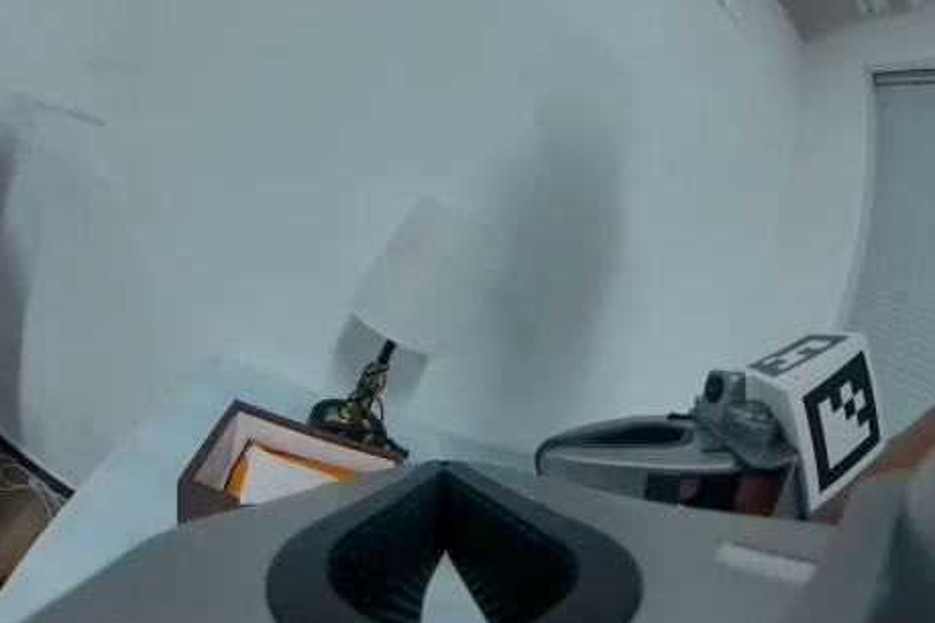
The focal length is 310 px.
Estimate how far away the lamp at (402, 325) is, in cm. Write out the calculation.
Actual span ≈ 12.2 cm
Edges: (352, 301), (442, 345)
Span in pixels = √((442 − 352)² + (345 − 301)²) = 100 px
Depth = focal length × actual span / span in pixels = 310 × 12.2 / 100 = 37.8 cm
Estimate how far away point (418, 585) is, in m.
0.08
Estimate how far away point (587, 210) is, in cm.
54.7
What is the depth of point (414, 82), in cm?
42.5
